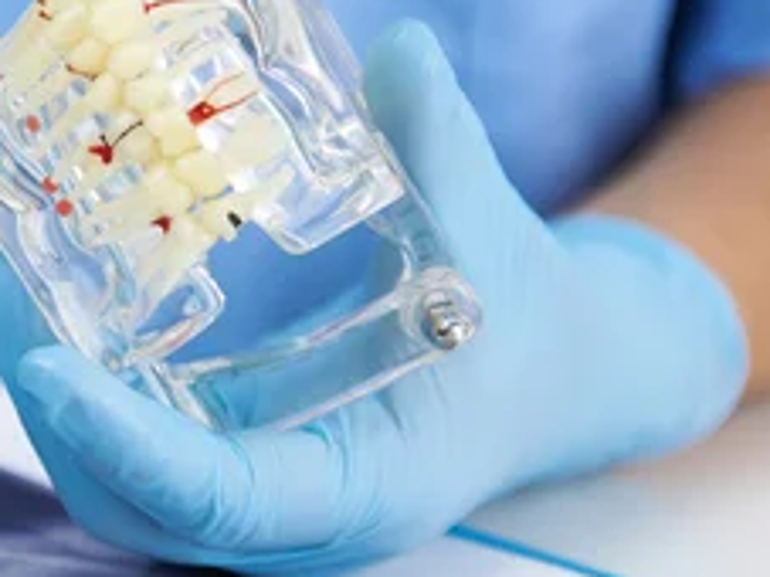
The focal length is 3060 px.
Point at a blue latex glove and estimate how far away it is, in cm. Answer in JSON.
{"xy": [429, 432], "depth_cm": 56.2}
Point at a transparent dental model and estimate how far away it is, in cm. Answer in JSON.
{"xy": [195, 171], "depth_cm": 51.9}
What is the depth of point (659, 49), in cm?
74.9
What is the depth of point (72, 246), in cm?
54.1
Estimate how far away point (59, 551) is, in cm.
57.7
